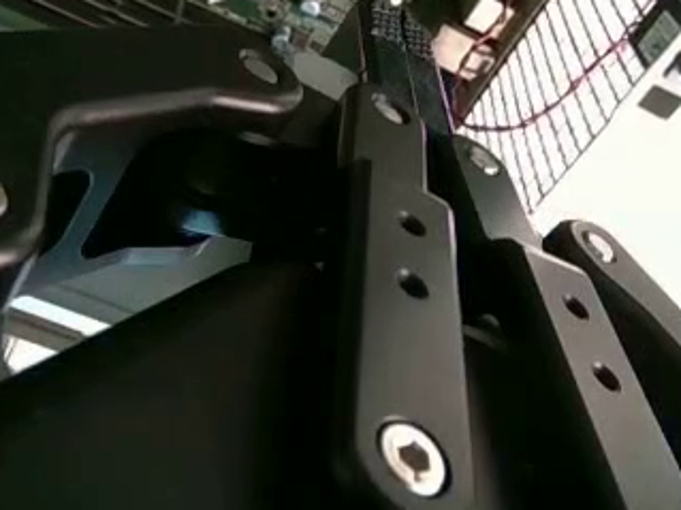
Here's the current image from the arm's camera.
Q1. Say the depth of the spot at (x=120, y=376). Measure in inches.
A1. approximately 2.8 inches

Q2. Find the distance between the spot at (x=265, y=67) and the camera. Measure in inches.
A2. approximately 4.6 inches

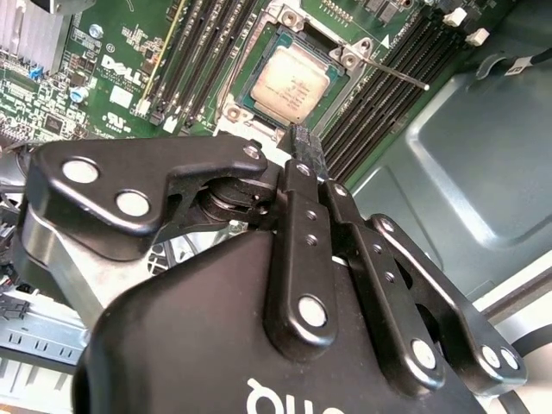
Q3. Say the depth of the spot at (x=34, y=115). Measure in inches.
A3. approximately 9.7 inches

Q4. Find the distance between the spot at (x=282, y=262) and the camera. Measure in inches.
A4. approximately 3.0 inches

